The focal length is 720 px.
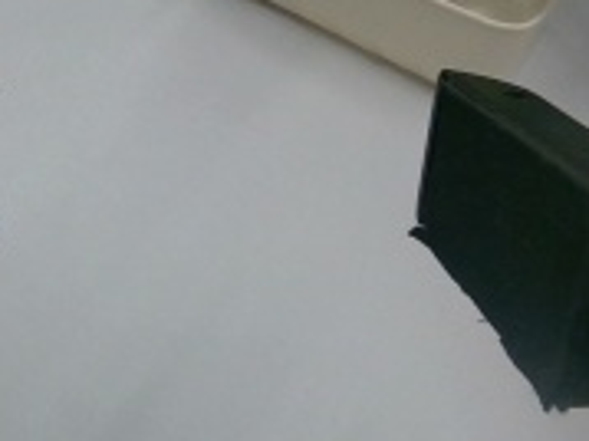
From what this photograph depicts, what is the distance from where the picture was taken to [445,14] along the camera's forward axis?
13.90 inches

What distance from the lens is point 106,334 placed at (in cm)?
24.7

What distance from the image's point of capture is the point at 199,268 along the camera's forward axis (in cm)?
27.6

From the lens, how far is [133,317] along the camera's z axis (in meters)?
0.255

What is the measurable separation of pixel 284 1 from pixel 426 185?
30.7 cm

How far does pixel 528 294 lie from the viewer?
0.093 meters

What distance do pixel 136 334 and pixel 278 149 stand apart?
0.118m

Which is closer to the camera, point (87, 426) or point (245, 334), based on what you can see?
point (87, 426)

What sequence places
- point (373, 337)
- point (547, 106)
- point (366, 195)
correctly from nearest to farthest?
point (547, 106) → point (373, 337) → point (366, 195)

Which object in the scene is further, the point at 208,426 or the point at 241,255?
the point at 241,255

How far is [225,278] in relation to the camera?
0.277m

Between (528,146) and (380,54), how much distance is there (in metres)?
0.308

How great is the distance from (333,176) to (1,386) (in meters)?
0.169

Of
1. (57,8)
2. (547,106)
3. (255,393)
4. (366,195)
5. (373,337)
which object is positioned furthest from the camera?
(57,8)

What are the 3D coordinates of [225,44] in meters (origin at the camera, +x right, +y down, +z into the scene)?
(-0.037, -0.094, 0.375)

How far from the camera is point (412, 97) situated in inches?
14.97

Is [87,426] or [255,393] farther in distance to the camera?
[255,393]

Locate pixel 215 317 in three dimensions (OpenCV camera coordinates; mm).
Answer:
(-30, 35, 264)

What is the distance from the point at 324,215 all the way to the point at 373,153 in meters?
0.051

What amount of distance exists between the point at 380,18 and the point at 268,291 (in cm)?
16.9

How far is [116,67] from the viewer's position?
34.2cm

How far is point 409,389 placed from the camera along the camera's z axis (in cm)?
26.7

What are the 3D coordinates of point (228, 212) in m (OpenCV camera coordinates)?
(-0.028, -0.004, 0.299)
